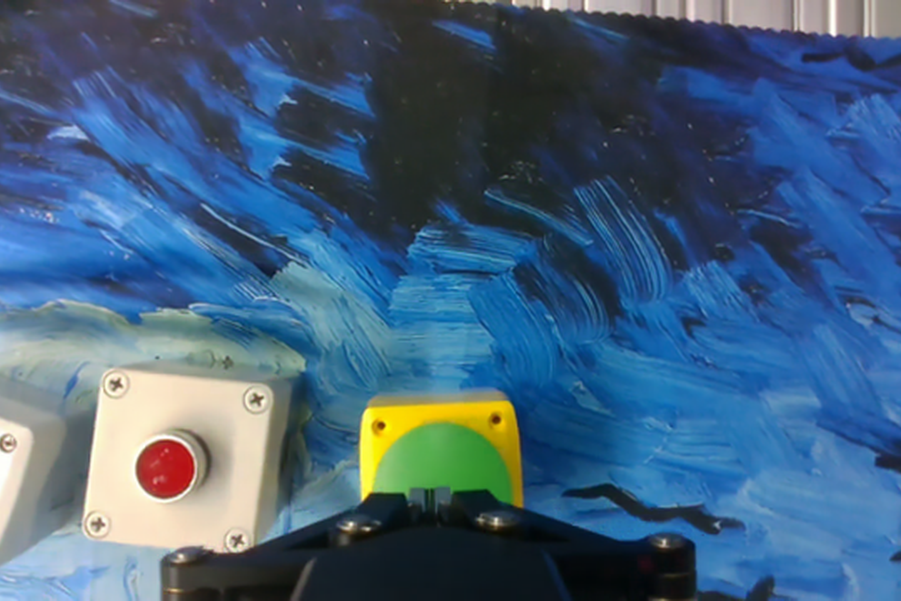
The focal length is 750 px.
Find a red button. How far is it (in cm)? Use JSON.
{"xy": [172, 461], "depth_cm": 30.9}
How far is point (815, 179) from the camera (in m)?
0.412
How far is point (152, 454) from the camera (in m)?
0.309
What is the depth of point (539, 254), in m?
0.408
